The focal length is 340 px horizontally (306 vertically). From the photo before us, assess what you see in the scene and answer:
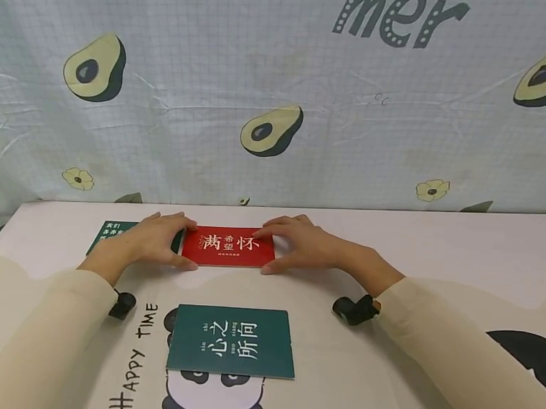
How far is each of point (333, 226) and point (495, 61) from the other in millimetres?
1811

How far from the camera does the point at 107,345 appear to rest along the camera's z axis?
38.5cm

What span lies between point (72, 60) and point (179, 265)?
34.5cm

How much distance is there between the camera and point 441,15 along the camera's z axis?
1.518 ft

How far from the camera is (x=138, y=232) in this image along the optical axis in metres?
0.43

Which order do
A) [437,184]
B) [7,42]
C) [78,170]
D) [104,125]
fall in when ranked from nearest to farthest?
[7,42] → [104,125] → [78,170] → [437,184]

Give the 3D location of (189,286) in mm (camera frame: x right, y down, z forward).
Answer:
(-115, 127, 467)

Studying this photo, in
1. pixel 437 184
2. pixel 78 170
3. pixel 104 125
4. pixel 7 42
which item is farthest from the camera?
pixel 437 184

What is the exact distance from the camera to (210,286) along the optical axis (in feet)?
1.55

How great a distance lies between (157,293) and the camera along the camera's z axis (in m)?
0.45

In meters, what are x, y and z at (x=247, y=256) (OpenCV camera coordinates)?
(-0.039, 0.089, 0.528)

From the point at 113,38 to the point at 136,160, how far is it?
0.20m

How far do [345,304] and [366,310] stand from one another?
0.03 meters

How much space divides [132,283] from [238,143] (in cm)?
28.8

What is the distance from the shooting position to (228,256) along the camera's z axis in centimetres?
52.4

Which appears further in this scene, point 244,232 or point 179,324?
point 244,232

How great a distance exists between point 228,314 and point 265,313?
4.8 centimetres

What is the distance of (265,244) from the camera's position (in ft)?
1.80

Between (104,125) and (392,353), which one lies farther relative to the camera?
(104,125)

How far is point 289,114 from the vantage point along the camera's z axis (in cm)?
52.8

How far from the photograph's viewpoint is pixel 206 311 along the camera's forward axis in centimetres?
44.0

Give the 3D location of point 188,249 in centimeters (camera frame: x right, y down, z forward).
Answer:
(-13.0, 7.9, 52.1)

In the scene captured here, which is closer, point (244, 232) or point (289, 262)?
point (289, 262)
